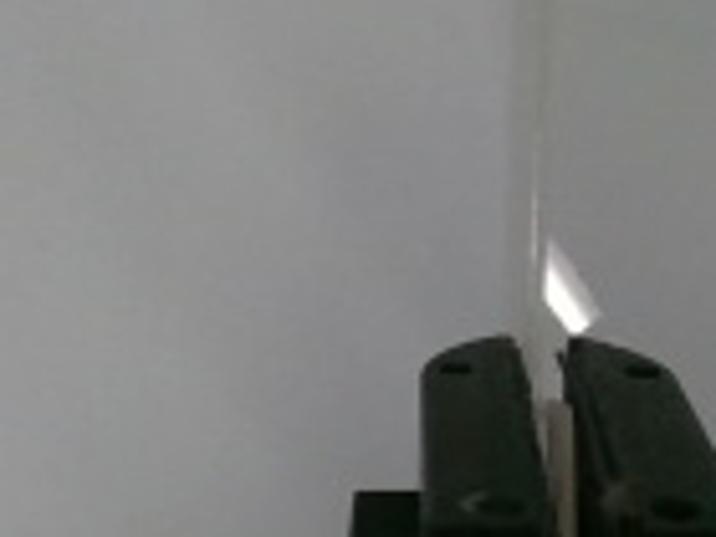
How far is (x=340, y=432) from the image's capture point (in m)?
0.140

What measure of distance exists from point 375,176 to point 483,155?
0.052 ft

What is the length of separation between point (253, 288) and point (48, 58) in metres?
0.047

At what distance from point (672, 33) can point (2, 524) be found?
0.095 m

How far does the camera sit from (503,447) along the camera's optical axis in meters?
0.068

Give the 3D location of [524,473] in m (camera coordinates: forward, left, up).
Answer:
(0.065, -0.010, -0.012)

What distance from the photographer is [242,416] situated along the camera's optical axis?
141 mm

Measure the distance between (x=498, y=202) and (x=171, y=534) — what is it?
0.207 ft

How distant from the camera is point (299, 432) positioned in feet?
0.459

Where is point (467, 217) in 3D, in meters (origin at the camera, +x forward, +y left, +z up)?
(0.155, -0.015, 0.007)

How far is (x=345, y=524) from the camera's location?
5.28 inches

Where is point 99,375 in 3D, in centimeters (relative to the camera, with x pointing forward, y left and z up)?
(14.2, 3.2, -1.4)

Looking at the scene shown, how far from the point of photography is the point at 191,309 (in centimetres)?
14.7

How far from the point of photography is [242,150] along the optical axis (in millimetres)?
158

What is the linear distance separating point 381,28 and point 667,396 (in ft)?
0.346

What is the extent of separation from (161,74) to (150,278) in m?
0.033

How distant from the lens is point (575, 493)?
7.2 centimetres

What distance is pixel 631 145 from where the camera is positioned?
0.111 metres
